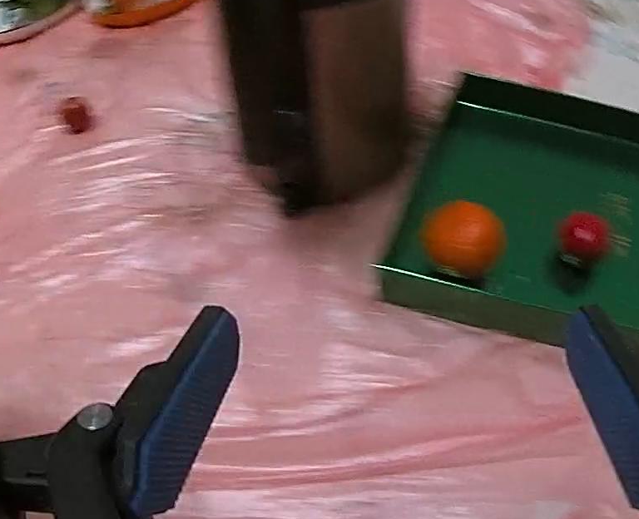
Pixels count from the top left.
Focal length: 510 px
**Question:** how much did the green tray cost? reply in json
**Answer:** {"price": null, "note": "can't tell from the photo"}

**Question:** How far does point x=323, y=508 lie from the point of view of this shot in m?
**Answer:** 0.217 meters

**Question:** Let me know the depth of point x=200, y=66. [m]
**Answer:** 0.475 meters

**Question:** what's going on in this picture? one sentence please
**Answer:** an open gripper is held over a pink plastic-covered surface, with a green tray holding an orange fruit and a small red item, a dark cylinder-like object behind, and a little reddish thing off to the left.

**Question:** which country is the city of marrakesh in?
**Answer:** marrakesh is in morocco.

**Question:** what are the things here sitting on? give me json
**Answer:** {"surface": "shiny, wrinkled pink plastic sheet"}

